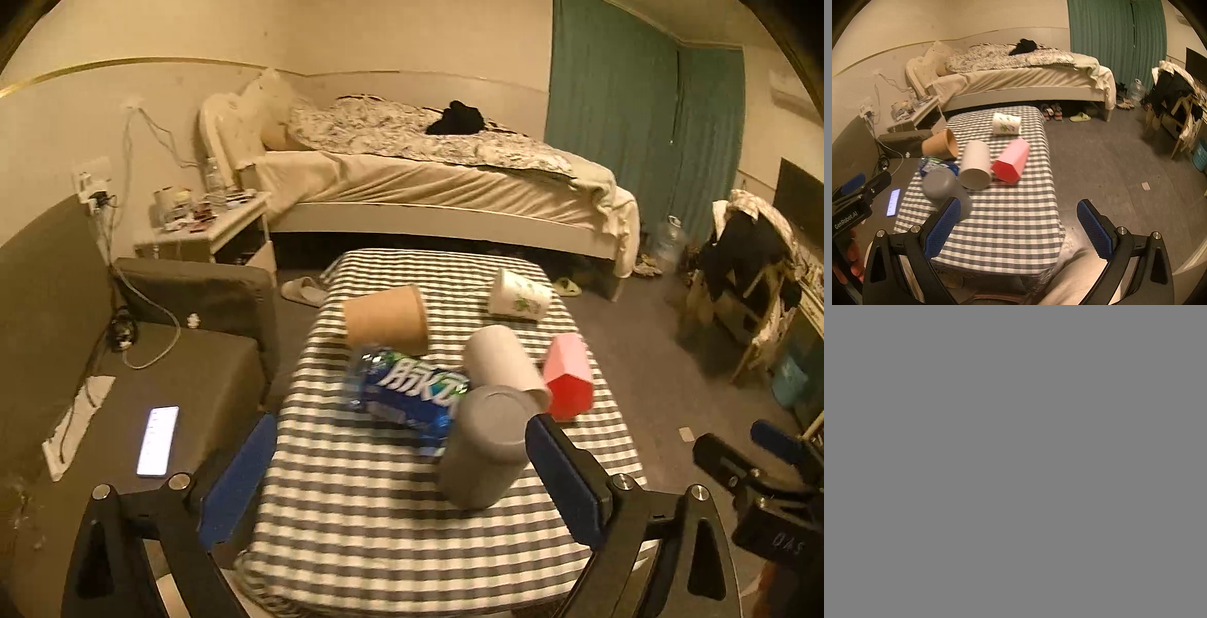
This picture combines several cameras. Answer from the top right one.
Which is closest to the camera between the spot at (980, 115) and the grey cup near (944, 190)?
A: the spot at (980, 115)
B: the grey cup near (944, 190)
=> B: the grey cup near (944, 190)
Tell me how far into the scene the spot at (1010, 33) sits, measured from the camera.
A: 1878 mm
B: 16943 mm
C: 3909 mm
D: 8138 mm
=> A: 1878 mm
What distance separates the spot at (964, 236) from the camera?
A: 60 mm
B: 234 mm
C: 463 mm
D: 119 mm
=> B: 234 mm
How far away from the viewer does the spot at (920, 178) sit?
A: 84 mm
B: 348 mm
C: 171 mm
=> B: 348 mm
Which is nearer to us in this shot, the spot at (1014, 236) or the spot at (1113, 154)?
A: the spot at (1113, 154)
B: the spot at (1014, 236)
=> B: the spot at (1014, 236)
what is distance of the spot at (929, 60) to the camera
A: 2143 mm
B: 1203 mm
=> B: 1203 mm
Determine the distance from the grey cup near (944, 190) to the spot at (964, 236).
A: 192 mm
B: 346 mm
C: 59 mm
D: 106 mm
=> D: 106 mm
